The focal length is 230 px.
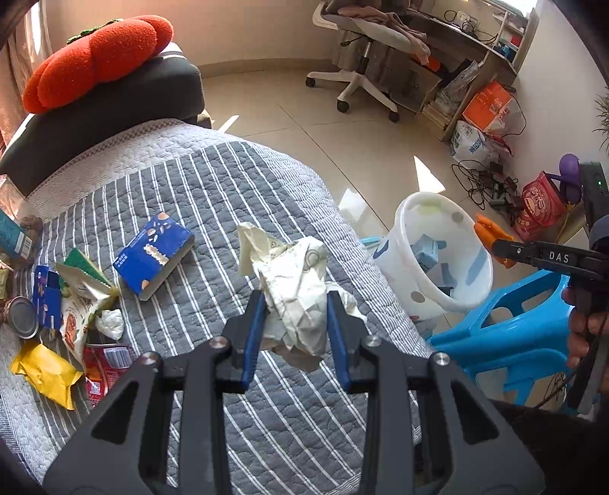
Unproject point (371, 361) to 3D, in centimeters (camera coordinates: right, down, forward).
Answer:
(2.6, 4.1, 6.8)

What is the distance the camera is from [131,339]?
190 millimetres

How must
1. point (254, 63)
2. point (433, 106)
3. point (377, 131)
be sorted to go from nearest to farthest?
point (377, 131), point (433, 106), point (254, 63)

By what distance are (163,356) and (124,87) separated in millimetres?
459

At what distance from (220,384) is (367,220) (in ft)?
2.219

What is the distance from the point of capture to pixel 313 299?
10.9cm

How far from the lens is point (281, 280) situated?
0.115m

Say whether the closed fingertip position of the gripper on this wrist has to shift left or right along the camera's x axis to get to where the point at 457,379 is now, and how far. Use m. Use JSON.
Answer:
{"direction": "right", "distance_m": 0.051}

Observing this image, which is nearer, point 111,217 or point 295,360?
point 295,360

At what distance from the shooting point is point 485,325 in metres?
0.394

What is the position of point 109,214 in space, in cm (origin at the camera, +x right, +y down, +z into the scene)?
(-25.9, -3.5, 25.1)

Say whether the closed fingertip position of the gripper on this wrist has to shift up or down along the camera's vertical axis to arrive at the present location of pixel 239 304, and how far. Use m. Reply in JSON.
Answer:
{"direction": "down", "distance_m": 0.033}

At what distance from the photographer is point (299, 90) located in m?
1.104

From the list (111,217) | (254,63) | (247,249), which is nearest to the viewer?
(247,249)

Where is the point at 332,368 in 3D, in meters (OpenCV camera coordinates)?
(0.039, 0.131, 0.210)

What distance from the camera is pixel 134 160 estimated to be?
0.302 meters

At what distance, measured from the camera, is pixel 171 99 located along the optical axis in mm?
358

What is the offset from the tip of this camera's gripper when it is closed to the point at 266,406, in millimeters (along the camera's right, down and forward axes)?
(-26, 125, 52)

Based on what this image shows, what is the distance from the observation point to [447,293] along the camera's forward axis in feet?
1.040

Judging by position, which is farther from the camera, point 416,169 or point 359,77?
point 359,77

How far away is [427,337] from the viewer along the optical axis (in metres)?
0.383

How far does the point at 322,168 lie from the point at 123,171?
2.045ft

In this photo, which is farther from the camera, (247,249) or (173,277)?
(173,277)

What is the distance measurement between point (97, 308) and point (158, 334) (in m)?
0.071

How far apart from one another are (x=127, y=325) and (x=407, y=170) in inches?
39.91

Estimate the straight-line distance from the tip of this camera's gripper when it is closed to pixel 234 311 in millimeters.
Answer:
123

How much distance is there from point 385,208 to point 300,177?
1.577 ft
